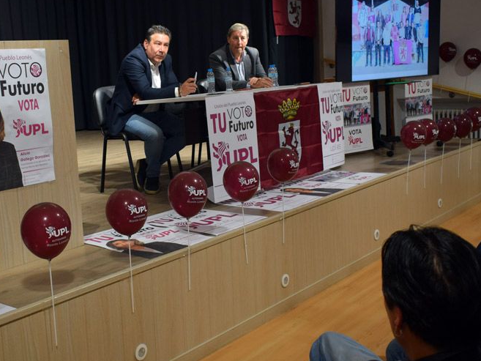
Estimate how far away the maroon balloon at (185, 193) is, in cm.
263.7
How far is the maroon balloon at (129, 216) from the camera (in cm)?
241.8
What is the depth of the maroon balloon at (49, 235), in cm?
212.5
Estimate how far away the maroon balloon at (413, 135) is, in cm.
421.5
